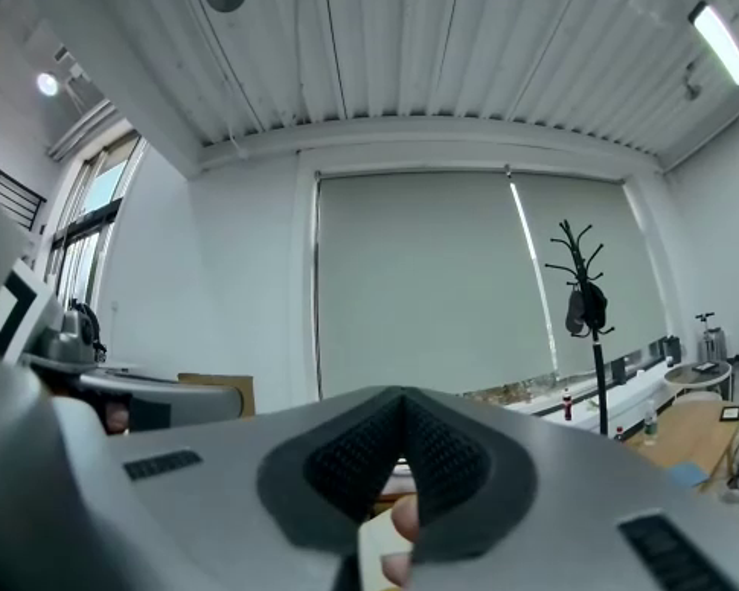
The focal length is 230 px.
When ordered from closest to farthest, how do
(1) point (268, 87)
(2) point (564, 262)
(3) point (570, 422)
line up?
1. (3) point (570, 422)
2. (1) point (268, 87)
3. (2) point (564, 262)

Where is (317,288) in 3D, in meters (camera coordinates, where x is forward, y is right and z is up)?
(1.706, -0.382, 0.048)

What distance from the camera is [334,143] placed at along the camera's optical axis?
1737mm

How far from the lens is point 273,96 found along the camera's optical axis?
4.725ft

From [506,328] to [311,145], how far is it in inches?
84.83

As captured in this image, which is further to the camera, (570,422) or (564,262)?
(564,262)

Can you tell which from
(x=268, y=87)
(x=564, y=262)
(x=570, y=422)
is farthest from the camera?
(x=564, y=262)

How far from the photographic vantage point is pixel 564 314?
1.477 meters

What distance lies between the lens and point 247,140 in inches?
69.61

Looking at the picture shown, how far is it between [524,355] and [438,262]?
0.964 metres

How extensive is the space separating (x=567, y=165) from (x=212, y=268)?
3.342 metres

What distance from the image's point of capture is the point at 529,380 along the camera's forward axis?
1.434 metres

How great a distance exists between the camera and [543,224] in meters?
1.637

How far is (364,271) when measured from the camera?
169.9cm

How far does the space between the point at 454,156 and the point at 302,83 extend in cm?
135.8

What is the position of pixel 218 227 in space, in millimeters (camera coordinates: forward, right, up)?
(1727, -1252, 534)

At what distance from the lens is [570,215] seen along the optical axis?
5.320 ft

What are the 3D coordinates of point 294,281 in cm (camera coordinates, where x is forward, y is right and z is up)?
(152.7, -49.7, 9.2)

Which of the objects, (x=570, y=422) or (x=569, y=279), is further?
(x=569, y=279)

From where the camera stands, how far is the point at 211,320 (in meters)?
1.575

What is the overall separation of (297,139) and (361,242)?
1.071 meters

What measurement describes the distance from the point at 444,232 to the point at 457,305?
587 millimetres

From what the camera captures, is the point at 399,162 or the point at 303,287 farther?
the point at 399,162
